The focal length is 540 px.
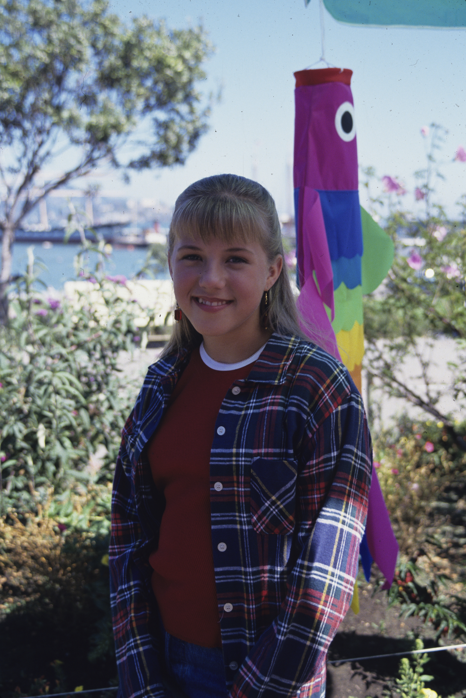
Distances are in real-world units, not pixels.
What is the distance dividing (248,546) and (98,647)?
1.40m

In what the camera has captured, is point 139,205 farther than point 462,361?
Yes

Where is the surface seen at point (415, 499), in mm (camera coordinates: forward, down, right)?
(2773, 779, 946)

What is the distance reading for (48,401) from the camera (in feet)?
9.12

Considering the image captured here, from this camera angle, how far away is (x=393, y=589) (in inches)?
95.8

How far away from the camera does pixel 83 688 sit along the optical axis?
203 centimetres

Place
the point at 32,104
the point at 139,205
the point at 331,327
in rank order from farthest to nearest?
the point at 139,205
the point at 32,104
the point at 331,327

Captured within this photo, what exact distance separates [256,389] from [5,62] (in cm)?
603

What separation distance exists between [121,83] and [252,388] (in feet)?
20.4

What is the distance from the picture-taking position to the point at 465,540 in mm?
2965

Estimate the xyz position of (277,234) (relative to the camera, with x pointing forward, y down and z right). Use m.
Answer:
(1.21, -0.26, 0.10)

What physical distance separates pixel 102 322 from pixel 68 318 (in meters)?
0.20

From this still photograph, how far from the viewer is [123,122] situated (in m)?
6.34

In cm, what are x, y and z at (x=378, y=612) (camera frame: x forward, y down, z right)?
(239, 118, 65)

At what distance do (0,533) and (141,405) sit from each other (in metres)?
1.78

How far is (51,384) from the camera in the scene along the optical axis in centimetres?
282

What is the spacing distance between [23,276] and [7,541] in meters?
1.42

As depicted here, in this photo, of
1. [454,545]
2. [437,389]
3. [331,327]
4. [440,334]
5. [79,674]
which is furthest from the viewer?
[437,389]

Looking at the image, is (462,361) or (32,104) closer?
(462,361)

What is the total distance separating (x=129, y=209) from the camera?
358 cm

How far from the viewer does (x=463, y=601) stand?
7.47 feet

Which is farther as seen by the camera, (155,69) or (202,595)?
(155,69)

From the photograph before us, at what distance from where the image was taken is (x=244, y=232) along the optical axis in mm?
1098
